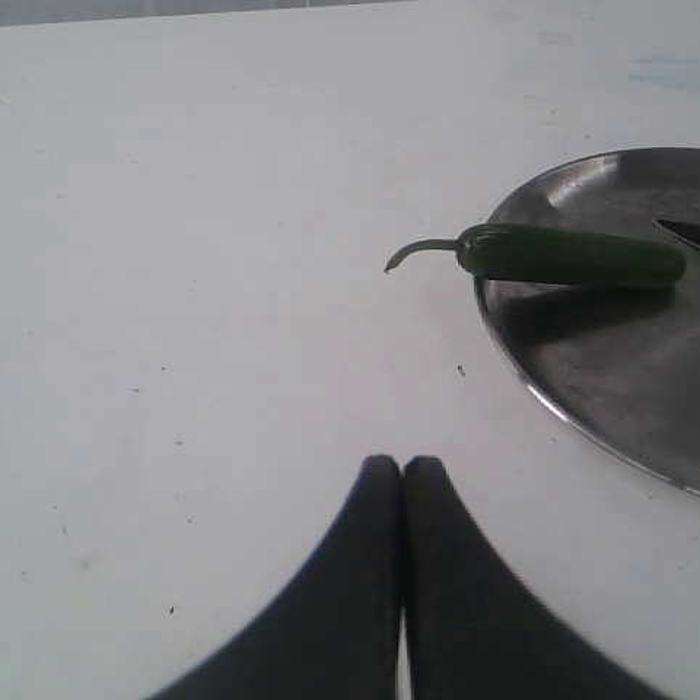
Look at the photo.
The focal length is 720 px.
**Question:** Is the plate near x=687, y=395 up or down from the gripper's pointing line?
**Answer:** down

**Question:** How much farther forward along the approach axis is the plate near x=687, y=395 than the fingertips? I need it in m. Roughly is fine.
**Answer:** 0.16 meters

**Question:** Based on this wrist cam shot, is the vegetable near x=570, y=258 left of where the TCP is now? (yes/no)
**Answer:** no

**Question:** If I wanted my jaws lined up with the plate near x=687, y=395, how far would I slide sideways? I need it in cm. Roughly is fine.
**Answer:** 12 centimeters to the right

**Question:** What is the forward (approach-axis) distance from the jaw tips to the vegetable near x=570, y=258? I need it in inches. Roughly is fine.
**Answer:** 8 inches

